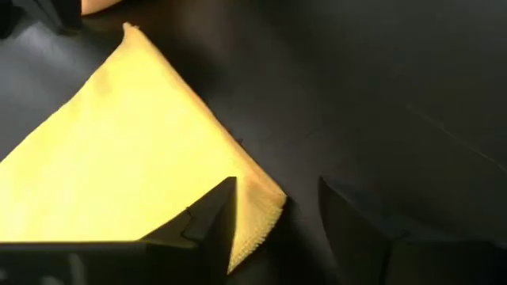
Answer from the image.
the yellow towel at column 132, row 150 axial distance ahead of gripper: 2.0 in
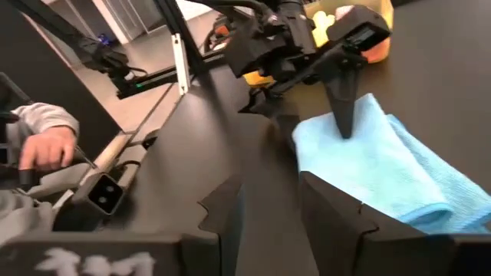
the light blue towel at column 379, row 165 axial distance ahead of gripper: 3.9 in
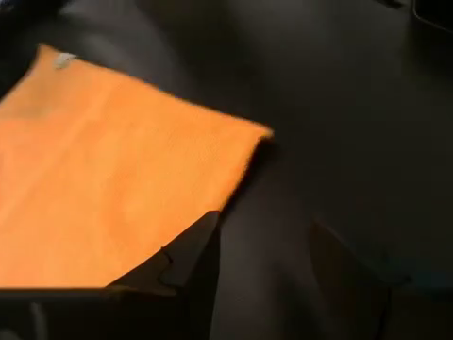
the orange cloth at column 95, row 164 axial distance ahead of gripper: 4.3 in
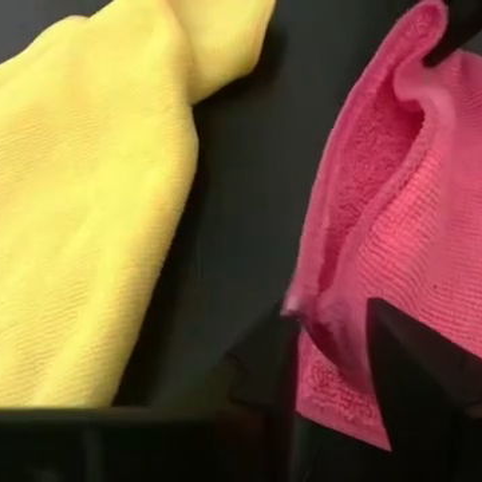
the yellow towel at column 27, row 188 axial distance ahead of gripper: 3.5 in
